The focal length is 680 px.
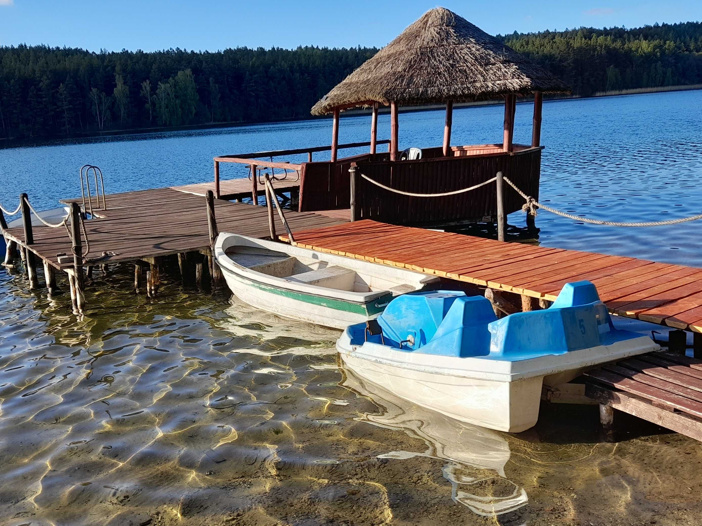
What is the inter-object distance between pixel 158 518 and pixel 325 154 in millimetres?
50323

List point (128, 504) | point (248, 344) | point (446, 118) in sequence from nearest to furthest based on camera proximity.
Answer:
point (128, 504)
point (248, 344)
point (446, 118)

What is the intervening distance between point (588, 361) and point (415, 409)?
180 cm

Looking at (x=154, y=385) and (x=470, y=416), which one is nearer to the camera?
(x=470, y=416)

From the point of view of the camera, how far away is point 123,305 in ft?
38.0

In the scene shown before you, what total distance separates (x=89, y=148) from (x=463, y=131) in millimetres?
37147

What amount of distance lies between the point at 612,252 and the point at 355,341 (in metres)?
8.96

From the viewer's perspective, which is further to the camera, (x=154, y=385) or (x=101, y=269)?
(x=101, y=269)

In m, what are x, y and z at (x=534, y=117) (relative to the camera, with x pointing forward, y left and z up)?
(16.98, -4.58, 3.65)

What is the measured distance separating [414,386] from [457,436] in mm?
605

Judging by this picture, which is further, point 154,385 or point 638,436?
point 154,385

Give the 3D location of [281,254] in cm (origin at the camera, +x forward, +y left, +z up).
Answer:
(1162, 119, 15)

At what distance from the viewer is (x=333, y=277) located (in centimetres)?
980

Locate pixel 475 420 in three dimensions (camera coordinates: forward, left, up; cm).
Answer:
(608, -112, -141)

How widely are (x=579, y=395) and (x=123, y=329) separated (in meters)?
6.85

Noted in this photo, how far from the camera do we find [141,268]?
13604 millimetres

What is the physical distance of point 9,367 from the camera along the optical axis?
8.68m

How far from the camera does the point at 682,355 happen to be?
23.1 feet

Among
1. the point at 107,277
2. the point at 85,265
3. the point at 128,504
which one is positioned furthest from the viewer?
the point at 107,277

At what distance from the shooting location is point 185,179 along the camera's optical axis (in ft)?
118

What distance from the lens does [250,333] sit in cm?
963

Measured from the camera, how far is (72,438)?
6.46 metres

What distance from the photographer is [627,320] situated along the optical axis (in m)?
9.42
